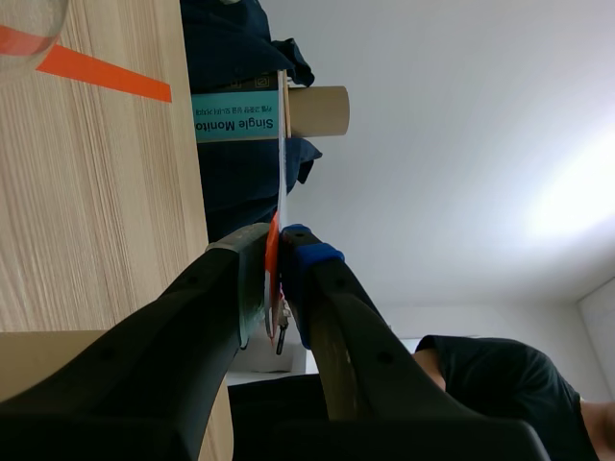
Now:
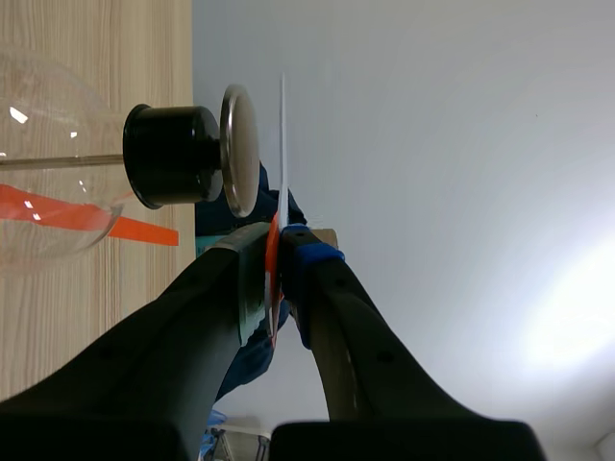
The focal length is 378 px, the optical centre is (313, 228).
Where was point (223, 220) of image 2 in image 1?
[222, 74]
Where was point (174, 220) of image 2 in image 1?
[163, 69]
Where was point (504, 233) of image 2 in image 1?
[531, 97]
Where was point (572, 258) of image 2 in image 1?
[599, 125]
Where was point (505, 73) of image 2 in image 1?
out of view
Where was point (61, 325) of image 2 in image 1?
[44, 182]
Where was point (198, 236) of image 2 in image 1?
[194, 95]
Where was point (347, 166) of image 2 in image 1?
[360, 15]
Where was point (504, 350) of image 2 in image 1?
[510, 219]
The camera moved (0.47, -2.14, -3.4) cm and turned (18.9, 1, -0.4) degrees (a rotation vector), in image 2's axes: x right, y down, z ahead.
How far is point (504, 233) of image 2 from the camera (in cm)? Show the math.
In image 1: (531, 97)
Lens distortion: small
With the camera's turn undone = (531, 97) rotated by (-18.9, -1, 0.4) degrees = (511, 229)
Disparity in x = 511 - 504 = 7 px, too small to triangulate
Estimated depth ≈ 113.8 cm
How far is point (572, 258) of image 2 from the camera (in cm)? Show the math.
In image 1: (599, 125)
Lens distortion: small
With the camera's turn undone = (599, 125) rotated by (-18.9, -1, 0.4) degrees = (580, 255)
Disparity in x = 580 - 572 = 8 px, too small to triangulate
Estimated depth ≈ 119.3 cm
